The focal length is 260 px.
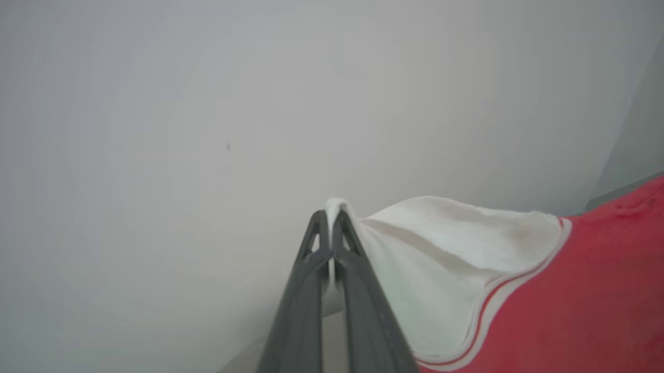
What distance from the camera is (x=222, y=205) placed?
453 mm

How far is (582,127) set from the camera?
501 mm

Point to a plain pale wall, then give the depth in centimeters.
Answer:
(156, 130), 38.2 centimeters

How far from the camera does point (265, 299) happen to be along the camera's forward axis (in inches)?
22.94

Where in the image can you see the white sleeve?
[441, 259]

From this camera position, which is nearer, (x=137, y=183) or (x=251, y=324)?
(x=137, y=183)

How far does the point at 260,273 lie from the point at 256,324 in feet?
0.53

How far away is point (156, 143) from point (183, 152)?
0.04 metres

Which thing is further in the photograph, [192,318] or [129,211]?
[192,318]

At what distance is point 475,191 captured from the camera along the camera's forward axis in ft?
1.75

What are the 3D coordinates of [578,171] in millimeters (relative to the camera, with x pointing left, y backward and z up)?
(-563, -556, 15)

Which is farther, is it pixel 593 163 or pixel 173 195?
pixel 593 163

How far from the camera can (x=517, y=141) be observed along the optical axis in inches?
19.46

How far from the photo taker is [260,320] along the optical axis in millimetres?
608

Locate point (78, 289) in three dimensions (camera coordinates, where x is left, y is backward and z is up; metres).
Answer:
(0.505, -0.481, -0.224)

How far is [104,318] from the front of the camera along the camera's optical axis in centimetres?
52.8

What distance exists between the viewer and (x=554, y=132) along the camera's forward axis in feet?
1.63

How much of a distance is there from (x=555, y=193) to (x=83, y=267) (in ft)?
3.32

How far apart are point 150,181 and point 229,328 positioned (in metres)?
0.41
